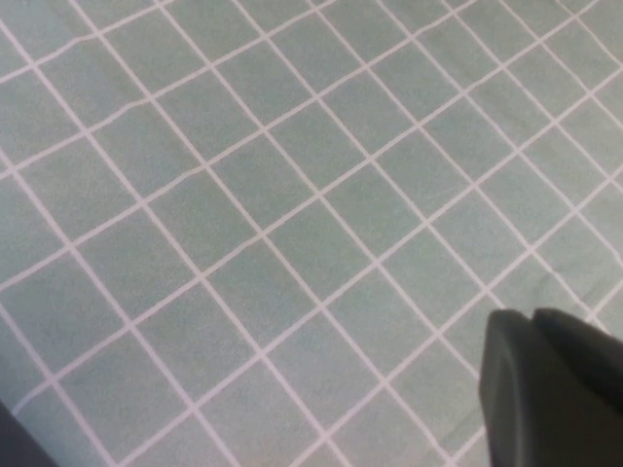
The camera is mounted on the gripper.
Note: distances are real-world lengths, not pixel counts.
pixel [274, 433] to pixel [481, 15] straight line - 29 centimeters
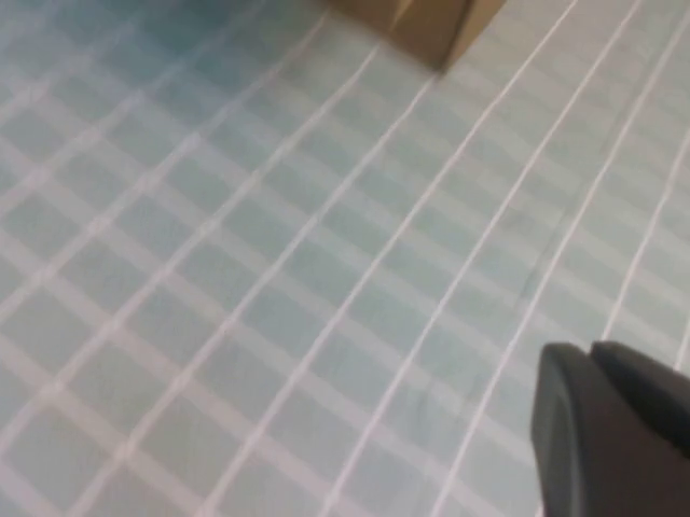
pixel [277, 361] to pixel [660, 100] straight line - 40 centimeters
